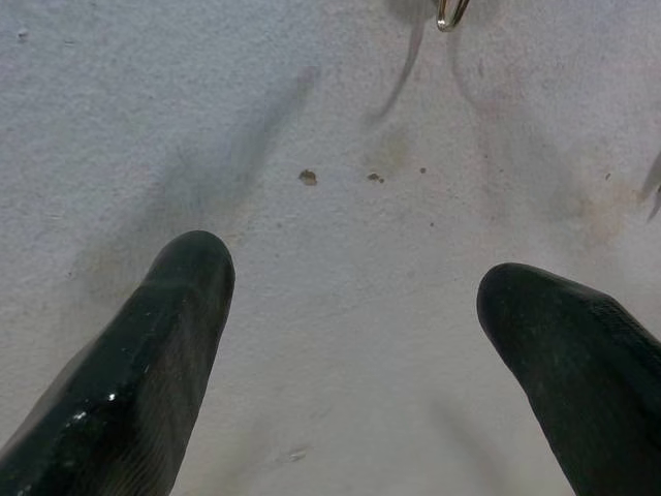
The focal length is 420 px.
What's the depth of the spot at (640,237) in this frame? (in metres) Approximately 0.32 m.
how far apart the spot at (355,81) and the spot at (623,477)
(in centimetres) roughly 16 cm
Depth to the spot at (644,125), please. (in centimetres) The camera is 27 cm from the spot at (644,125).
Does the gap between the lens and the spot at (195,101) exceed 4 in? Yes
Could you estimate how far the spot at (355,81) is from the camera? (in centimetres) Looks like 18 cm.
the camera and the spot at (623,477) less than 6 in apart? Yes
